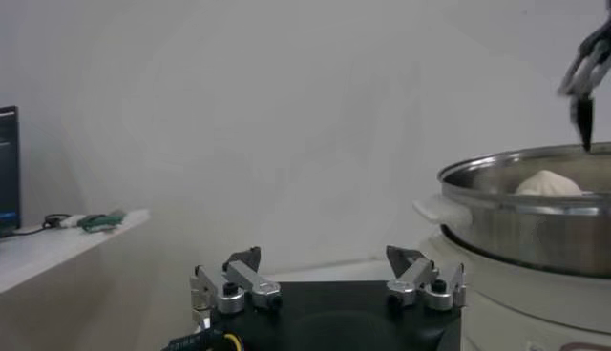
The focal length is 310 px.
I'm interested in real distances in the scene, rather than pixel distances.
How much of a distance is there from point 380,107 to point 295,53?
0.674 feet

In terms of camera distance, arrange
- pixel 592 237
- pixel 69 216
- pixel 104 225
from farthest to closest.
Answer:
pixel 69 216 → pixel 104 225 → pixel 592 237

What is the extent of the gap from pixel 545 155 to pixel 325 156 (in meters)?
0.385

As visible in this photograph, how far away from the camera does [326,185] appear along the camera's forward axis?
2.251ft

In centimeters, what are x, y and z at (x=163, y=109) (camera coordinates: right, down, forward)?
(-31.5, -15.0, 67.8)

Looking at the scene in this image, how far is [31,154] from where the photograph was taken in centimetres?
71.9

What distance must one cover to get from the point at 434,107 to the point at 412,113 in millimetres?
46

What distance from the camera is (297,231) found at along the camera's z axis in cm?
71.1

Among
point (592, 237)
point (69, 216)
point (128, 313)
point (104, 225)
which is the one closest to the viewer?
point (592, 237)

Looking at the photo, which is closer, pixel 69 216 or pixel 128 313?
pixel 69 216

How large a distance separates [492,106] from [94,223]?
76.7 cm

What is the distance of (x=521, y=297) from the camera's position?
31.1 centimetres

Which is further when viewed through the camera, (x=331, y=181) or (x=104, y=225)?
(x=331, y=181)

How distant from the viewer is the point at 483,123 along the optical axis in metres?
0.640

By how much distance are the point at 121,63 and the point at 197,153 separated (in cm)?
24.7

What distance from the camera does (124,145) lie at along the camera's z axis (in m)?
0.700

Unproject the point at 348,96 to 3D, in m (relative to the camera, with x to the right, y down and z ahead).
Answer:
(0.083, -0.168, 0.647)

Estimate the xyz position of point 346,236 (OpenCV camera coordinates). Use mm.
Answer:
(84, 129, 706)

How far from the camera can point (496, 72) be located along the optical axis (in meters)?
0.620

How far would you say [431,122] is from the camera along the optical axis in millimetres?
646

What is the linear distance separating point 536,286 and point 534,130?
46.4 cm

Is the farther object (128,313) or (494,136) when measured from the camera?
(128,313)

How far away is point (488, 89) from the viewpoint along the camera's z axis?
626 millimetres
